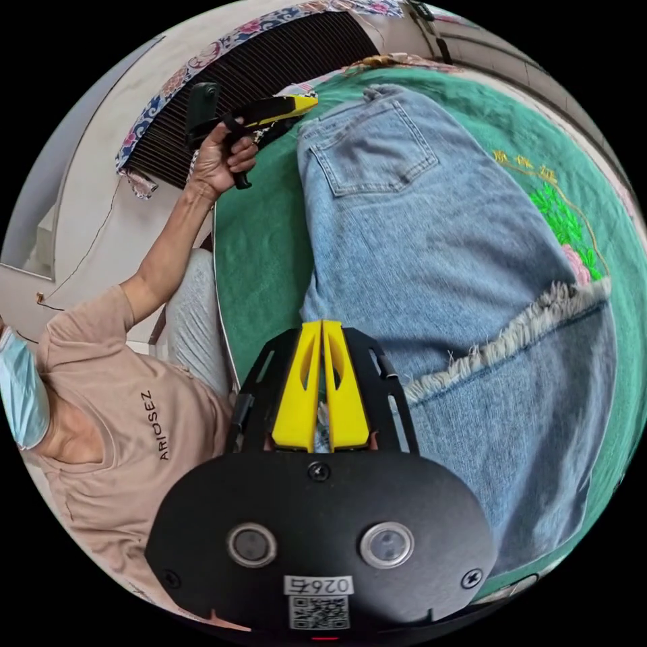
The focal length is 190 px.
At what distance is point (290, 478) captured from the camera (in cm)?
4.2

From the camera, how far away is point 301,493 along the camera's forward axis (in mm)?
39

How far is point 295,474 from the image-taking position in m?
0.043

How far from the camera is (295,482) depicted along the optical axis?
0.042m
